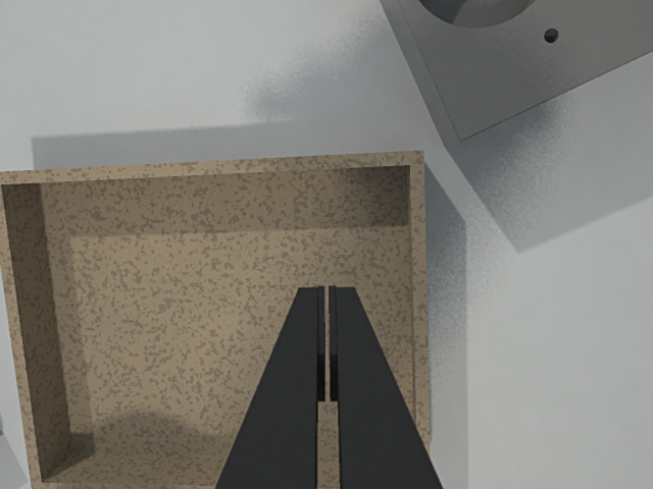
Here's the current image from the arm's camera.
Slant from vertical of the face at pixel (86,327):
90°
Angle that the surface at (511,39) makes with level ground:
0°
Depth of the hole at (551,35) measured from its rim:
8 millimeters
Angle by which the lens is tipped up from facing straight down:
10°
